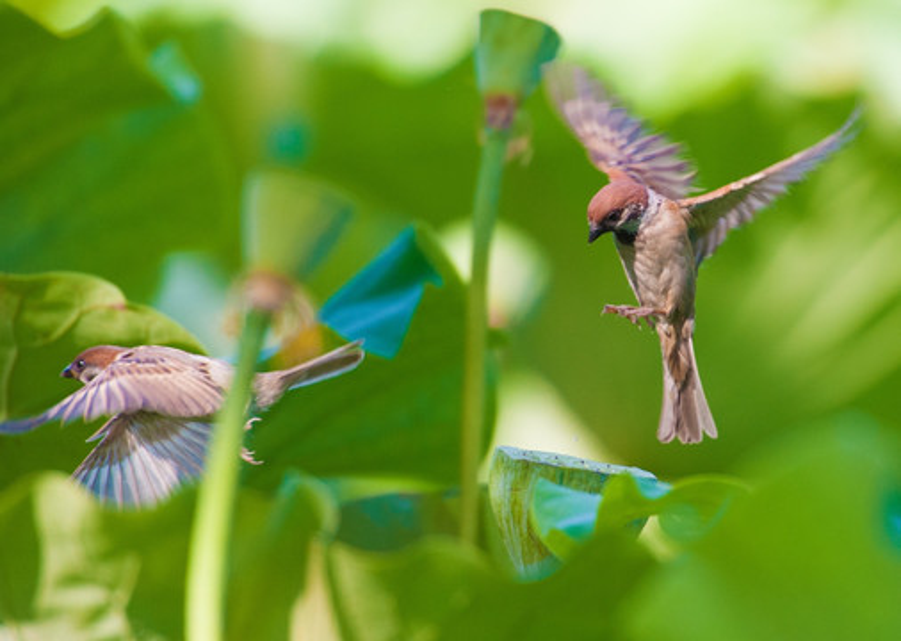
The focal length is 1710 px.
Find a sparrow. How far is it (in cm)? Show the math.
Position in the image: (665, 228)
Edges: (586, 72), (714, 435)
Span in the image = sqrt((714 - 586)**2 + (435 - 72)**2) = 385 px
True span ~ 18.1 cm
Distance = focal length * true span / span in the image = 1710 * 18.1 / 385 = 80.4 cm
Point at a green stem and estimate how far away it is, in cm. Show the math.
Position in the image: (478, 330)
Edges: (463, 540), (492, 127)
Span in the image = sqrt((492 - 463)**2 + (540 - 127)**2) = 414 px
True span ~ 19.2 cm
Distance = focal length * true span / span in the image = 1710 * 19.2 / 414 = 79.3 cm
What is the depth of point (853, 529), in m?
0.588
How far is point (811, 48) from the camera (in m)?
1.051
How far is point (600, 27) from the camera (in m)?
1.058
